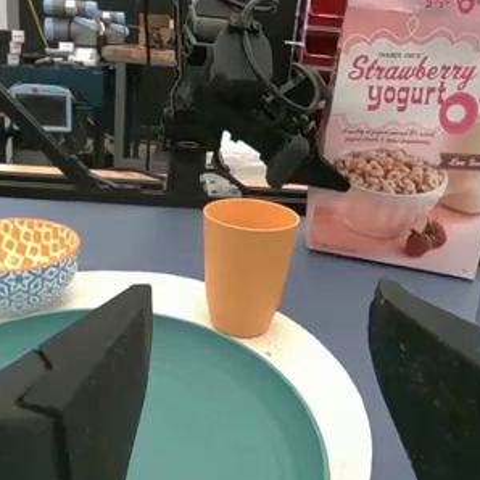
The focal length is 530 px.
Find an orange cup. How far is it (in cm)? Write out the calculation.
Location: (231, 274)
Opposite edges: (251, 198), (251, 335)
Size in the image = 335 - 198 = 137 px
Actual size ≈ 11.4 cm
Distance = focal length × actual size / size in the image = 530 × 11.4 / 137 = 44.1 cm
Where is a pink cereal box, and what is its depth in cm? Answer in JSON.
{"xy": [442, 26], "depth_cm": 54.4}
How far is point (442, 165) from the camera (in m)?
0.588
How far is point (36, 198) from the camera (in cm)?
74.1
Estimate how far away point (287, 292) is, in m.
0.533
